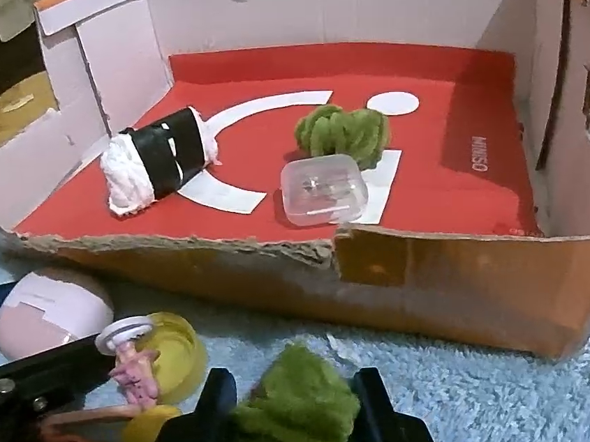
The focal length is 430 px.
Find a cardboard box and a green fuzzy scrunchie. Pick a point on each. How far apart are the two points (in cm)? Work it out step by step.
Cardboard box: at (493, 11), depth ≈ 20.7 cm
Green fuzzy scrunchie: at (330, 130), depth ≈ 18.9 cm
Offset in the image plane ≈ 14.3 cm
Depth offset = 20.7 - 18.9 = 1.8 cm
Total distance = sqrt(offset in the image plane^2 + depth offset^2) = sqrt(14.3^2 + 1.8^2) = 14.4 cm
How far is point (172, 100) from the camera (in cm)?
30.7
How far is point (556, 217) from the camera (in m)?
0.150
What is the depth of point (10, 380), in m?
0.104
